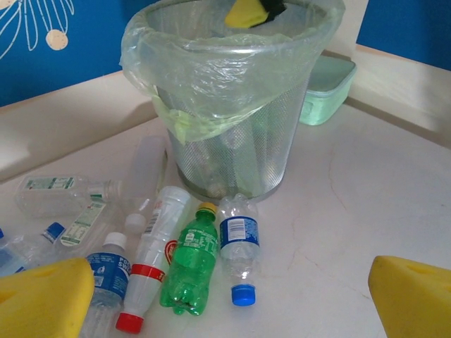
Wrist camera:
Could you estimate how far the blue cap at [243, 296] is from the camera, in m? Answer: 0.34 m
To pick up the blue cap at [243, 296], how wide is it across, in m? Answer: 0.03 m
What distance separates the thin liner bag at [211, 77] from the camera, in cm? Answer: 29 cm
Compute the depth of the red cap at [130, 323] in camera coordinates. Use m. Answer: 0.33 m
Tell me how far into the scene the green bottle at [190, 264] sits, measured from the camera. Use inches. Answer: 14 in
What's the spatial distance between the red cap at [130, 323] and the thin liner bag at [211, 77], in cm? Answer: 30 cm
